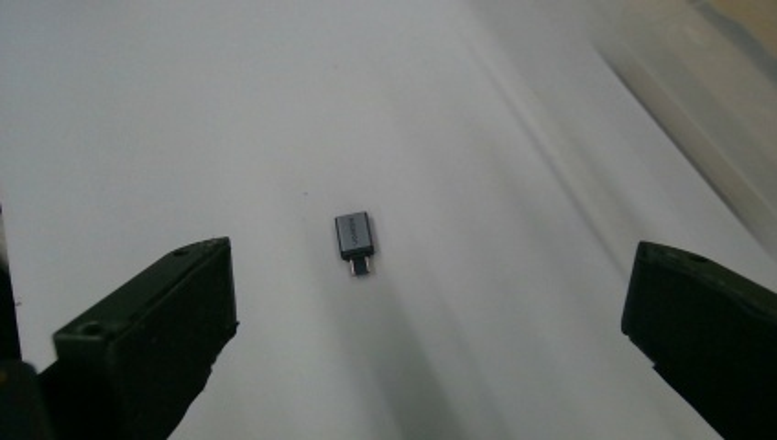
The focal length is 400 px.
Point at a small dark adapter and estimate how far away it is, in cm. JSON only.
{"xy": [352, 224], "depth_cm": 17.3}
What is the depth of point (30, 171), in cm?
19.2
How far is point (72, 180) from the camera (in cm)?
19.0
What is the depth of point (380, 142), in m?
0.193
